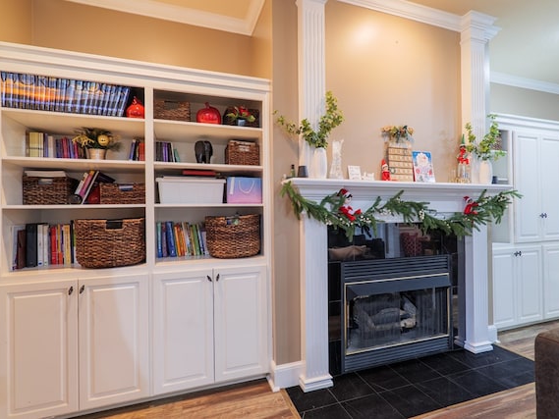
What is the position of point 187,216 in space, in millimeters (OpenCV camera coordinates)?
(-731, 54, 2322)

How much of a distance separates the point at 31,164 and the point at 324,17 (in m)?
2.18

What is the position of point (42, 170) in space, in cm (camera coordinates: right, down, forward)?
(-158, -26, 198)

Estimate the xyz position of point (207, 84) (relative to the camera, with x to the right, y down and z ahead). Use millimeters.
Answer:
(-488, -856, 1994)

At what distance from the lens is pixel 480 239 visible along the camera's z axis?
2.43 metres

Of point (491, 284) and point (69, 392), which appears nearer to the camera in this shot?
point (69, 392)

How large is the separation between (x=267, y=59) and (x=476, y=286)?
2522mm

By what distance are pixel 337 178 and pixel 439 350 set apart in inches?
68.0

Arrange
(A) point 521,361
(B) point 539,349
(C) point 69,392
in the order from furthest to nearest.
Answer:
(A) point 521,361, (C) point 69,392, (B) point 539,349

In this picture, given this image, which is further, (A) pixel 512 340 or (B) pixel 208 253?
(A) pixel 512 340

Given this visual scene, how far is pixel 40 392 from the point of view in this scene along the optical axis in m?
1.71

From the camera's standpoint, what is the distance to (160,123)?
1948 millimetres

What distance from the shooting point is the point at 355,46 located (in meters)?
2.20

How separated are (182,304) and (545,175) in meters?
3.82

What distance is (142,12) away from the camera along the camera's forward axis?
2309mm

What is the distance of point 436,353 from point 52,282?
9.31 feet

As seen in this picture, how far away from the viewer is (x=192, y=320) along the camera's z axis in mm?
1940

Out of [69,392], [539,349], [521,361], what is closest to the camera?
[539,349]

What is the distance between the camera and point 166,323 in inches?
75.0

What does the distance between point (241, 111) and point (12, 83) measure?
1.33m

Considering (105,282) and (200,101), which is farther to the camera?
(200,101)

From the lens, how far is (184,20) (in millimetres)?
2394

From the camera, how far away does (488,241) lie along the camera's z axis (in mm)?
2536
